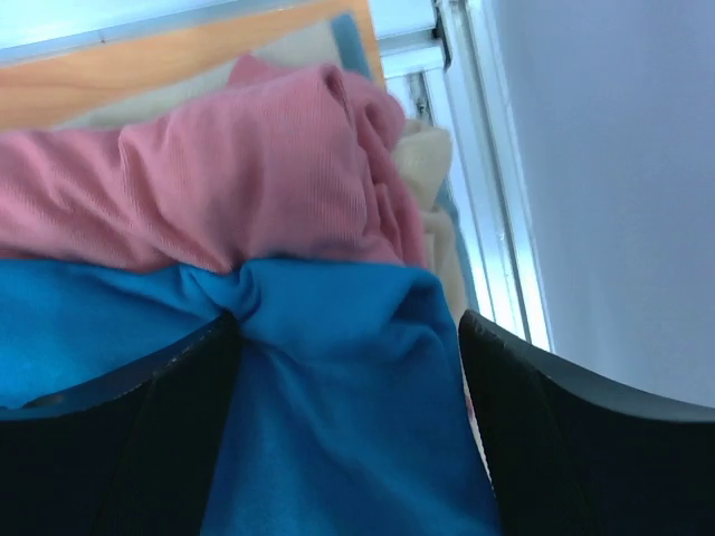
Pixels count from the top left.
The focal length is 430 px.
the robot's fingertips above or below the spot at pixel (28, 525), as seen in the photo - above
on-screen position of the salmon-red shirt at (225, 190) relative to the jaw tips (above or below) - above
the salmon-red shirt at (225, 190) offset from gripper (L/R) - 0.03 m to the left
